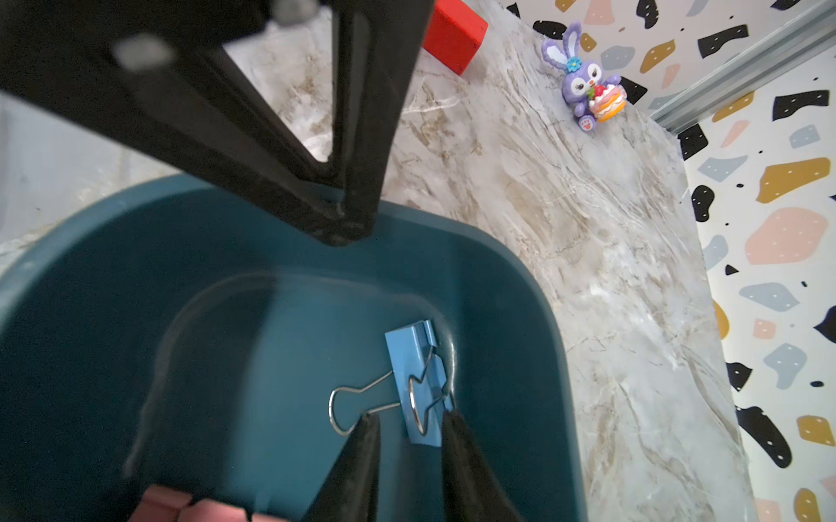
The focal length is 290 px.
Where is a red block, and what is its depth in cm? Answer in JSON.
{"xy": [457, 29], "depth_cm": 21.7}
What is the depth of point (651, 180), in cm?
33.8
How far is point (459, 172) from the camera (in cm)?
21.4
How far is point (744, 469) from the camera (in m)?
0.262
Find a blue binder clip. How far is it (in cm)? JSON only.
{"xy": [419, 374], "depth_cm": 14.1}
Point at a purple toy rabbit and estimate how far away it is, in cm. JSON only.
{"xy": [584, 73], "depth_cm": 28.2}
